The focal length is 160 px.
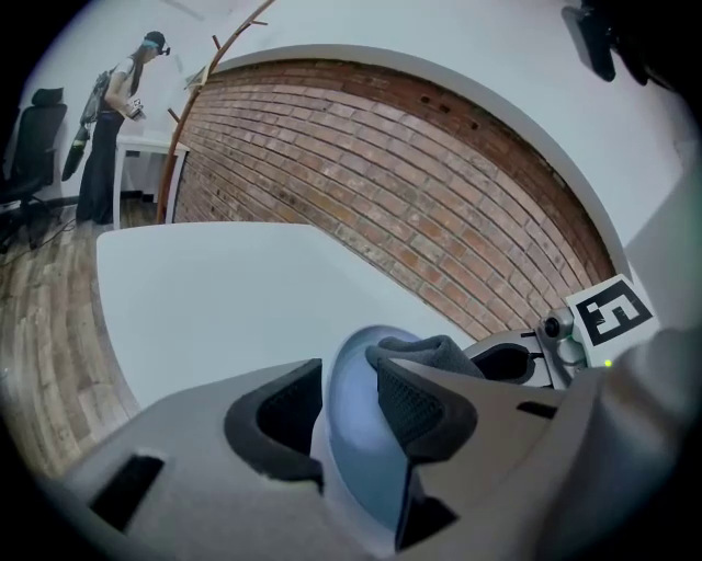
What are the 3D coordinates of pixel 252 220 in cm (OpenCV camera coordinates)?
(-48.1, -28.5, 72.4)

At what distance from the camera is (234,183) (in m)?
0.72

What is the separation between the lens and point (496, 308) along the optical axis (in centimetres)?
48.4

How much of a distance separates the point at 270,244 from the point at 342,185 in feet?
1.24

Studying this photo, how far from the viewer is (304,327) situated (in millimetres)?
214

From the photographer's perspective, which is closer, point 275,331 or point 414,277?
point 275,331

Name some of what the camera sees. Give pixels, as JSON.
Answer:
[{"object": "plate", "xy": [352, 466]}]

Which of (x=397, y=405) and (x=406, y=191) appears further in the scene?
(x=406, y=191)

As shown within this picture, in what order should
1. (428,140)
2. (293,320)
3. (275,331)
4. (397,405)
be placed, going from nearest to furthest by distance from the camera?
(397,405) < (275,331) < (293,320) < (428,140)

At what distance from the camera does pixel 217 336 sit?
13.4 cm

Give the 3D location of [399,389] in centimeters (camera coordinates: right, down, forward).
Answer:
(2.7, 6.1, 7.9)

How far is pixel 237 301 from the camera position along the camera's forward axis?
7.14 inches

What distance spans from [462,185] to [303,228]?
55.2cm

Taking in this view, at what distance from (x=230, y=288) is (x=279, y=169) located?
0.67m

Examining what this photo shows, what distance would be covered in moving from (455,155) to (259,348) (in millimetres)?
708

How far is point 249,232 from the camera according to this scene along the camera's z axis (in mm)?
325

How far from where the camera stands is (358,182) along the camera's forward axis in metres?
0.54

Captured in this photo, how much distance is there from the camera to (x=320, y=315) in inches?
9.88
